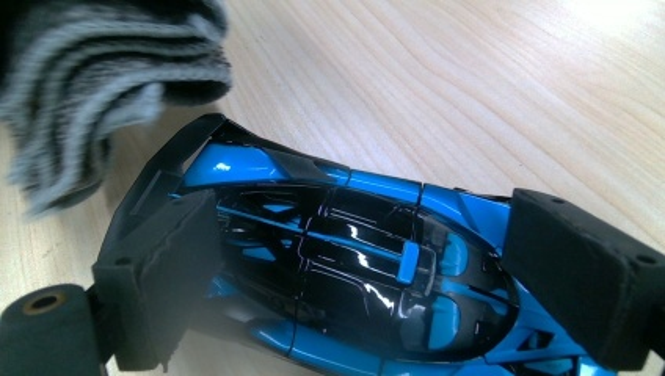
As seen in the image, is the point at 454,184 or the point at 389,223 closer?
the point at 389,223

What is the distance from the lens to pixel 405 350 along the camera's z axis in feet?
0.304

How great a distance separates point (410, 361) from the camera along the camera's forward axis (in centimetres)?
9.3

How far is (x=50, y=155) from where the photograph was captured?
11.1 centimetres

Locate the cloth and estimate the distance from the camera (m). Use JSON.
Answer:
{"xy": [85, 77], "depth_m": 0.105}

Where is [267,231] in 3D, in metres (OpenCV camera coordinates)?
(-0.020, 0.013, 0.104)

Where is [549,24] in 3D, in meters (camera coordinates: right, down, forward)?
(0.119, -0.089, 0.185)

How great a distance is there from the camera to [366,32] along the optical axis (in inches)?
7.59

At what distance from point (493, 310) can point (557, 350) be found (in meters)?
0.017

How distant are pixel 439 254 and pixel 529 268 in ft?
0.082

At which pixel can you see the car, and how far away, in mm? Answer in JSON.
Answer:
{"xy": [353, 259], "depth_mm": 97}

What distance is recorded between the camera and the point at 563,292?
0.071 m

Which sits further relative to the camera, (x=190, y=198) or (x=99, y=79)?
(x=99, y=79)

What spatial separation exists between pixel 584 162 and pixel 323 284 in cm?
12.2

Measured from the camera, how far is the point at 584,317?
0.216 feet

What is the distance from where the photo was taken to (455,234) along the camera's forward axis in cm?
10.5

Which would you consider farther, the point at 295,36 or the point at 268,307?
the point at 295,36

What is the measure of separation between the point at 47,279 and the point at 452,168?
0.552 feet

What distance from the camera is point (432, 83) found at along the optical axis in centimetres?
16.9
